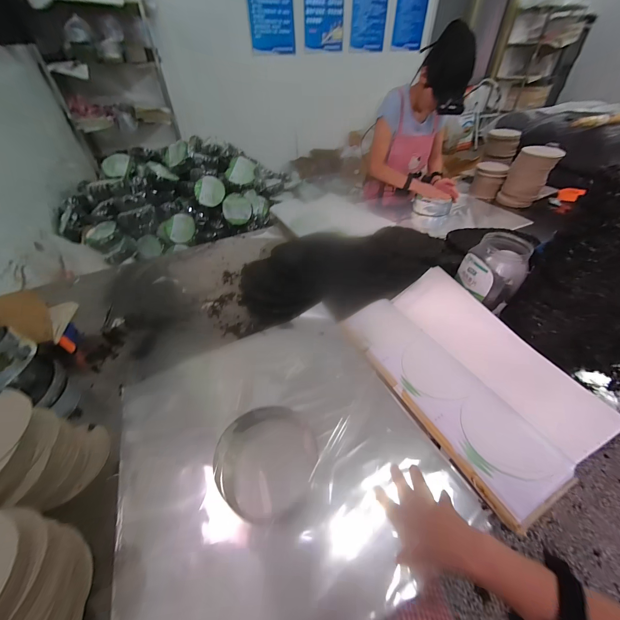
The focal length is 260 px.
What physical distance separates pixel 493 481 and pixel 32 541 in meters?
0.637

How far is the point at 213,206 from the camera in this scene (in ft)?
4.684

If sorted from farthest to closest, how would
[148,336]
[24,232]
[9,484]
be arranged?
[24,232] > [148,336] > [9,484]

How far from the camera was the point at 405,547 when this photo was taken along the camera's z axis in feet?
1.323

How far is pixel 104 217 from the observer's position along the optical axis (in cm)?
132.8

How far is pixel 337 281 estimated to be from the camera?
0.798 metres

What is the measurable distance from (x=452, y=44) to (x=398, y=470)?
4.795 ft

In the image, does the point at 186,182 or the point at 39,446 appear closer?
the point at 39,446

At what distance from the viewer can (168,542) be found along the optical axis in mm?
419

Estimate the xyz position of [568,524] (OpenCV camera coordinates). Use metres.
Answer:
(0.893, 0.738, 0.913)

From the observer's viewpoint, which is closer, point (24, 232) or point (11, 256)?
point (11, 256)

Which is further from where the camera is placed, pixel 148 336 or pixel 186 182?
pixel 186 182

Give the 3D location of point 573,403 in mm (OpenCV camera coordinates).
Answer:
(520, 184, 522)

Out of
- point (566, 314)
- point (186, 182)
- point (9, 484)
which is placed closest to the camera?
point (9, 484)

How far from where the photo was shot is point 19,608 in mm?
291

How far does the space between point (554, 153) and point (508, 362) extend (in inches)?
43.16

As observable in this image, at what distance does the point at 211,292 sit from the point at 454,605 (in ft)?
2.826

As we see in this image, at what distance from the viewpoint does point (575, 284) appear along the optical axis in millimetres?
536

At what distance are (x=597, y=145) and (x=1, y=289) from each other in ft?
7.697

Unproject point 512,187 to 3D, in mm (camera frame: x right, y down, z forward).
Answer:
(1010, -613, 1322)

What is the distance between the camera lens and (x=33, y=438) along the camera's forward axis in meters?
0.407

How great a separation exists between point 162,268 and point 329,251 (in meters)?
0.655

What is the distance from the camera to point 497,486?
1.421 feet
